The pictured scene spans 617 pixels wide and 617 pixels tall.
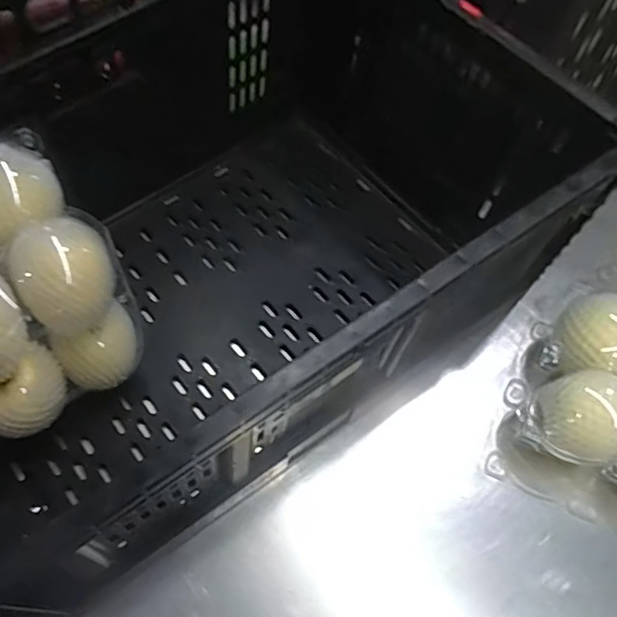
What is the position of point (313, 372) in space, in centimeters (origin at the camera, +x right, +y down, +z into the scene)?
(0.1, 4.3, 35.5)

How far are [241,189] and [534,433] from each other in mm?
434

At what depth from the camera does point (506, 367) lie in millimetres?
630

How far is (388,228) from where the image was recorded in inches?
27.75

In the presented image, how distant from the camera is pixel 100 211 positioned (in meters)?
0.648

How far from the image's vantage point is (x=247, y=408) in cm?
33.1

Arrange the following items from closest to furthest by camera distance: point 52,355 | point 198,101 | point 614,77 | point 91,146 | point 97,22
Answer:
point 52,355 → point 97,22 → point 91,146 → point 198,101 → point 614,77

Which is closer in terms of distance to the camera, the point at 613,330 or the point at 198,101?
the point at 613,330

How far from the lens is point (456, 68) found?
65.6 cm

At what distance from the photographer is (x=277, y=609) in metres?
0.462

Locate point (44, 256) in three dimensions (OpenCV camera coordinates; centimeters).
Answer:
(-21.3, -4.1, 42.0)

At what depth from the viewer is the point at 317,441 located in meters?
0.537

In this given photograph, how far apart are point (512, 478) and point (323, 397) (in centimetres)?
23.1

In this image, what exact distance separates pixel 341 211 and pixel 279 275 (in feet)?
0.410

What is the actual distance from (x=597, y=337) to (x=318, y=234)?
30.9 centimetres

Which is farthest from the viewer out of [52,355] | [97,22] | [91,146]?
[91,146]

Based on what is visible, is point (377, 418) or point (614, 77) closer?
point (377, 418)

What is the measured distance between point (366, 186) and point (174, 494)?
473 mm

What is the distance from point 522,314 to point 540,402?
135 millimetres

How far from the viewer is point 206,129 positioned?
0.694m

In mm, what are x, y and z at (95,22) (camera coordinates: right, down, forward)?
(-200, -257, 526)

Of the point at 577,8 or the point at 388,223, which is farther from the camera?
the point at 388,223

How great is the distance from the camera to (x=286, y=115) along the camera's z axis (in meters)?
0.771
